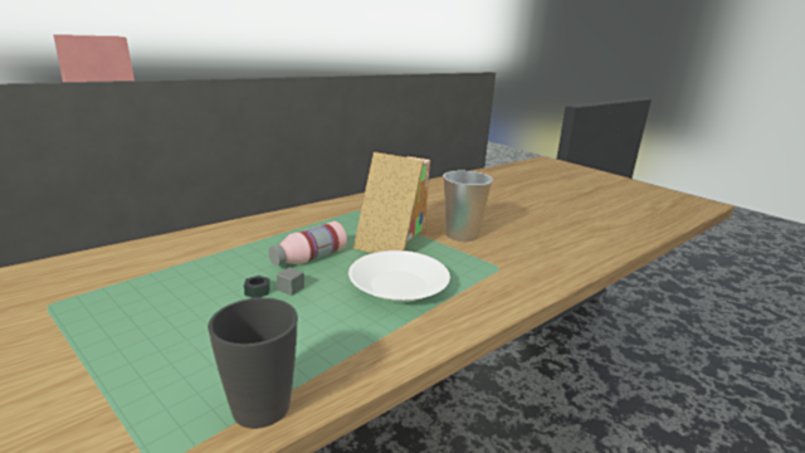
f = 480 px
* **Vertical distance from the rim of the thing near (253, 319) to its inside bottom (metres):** 0.096
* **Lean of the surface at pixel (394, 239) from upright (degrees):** 24
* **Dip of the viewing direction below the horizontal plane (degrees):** 23
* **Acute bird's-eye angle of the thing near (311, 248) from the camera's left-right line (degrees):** 46
